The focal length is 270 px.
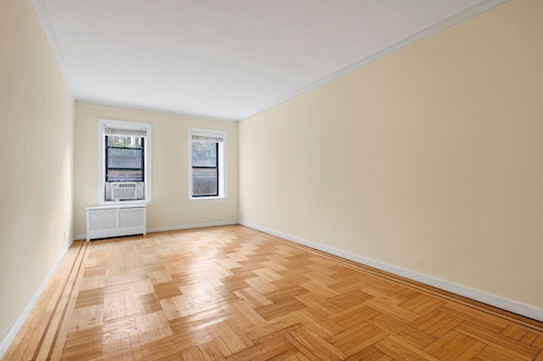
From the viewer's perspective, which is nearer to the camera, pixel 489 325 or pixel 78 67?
pixel 489 325

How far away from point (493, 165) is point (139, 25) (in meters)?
3.59

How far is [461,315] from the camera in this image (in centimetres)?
218

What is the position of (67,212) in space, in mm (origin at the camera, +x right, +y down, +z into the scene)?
(-3321, 530, 4439)

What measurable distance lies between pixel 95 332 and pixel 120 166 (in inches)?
170

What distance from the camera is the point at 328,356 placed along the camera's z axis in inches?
66.7

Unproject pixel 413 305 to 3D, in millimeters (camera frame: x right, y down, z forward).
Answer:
(1272, 1118, 2358)

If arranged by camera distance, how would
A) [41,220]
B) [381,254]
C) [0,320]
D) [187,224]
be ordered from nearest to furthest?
[0,320], [41,220], [381,254], [187,224]

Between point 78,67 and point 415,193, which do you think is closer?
point 415,193

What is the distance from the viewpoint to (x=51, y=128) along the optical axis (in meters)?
3.16

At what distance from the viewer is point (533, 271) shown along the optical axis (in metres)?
2.11

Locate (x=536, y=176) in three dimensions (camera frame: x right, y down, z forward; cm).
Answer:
(212, -3, 210)

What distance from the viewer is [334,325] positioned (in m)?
2.05

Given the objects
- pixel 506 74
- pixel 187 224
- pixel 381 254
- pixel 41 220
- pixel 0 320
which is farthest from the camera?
pixel 187 224

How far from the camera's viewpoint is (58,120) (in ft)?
11.7

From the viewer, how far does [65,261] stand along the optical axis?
3.74 meters

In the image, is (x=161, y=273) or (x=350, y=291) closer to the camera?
(x=350, y=291)

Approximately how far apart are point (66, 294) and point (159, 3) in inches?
114

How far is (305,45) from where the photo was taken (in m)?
3.07

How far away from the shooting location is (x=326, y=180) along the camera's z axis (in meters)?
4.11

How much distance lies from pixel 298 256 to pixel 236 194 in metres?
3.30

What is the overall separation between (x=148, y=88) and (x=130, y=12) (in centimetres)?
212

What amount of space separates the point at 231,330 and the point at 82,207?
462cm
